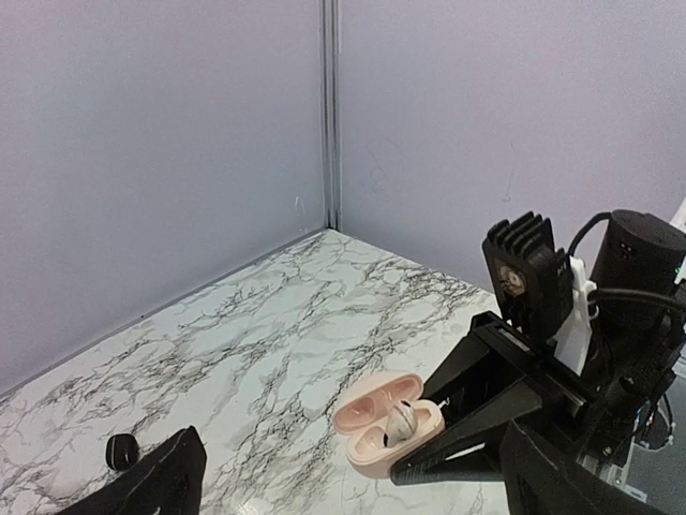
How far forward until the jaws are level with the charging case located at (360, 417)?
A) 5.6 centimetres B) 3.5 centimetres C) 8.9 centimetres D) 2.2 centimetres

A

If the gripper moves 2.6 centimetres in the direction it points, is it still short of the earbud located at (401, 426), or not?
A) No B) Yes

B

Exercise: find the lateral displacement from the fingertips to the earbud located at (401, 426).
A) left: 2.2 centimetres B) right: 2.2 centimetres

B

With a tolerance of 2.3 centimetres, is the gripper pointed at the charging case?
A) No B) Yes

A

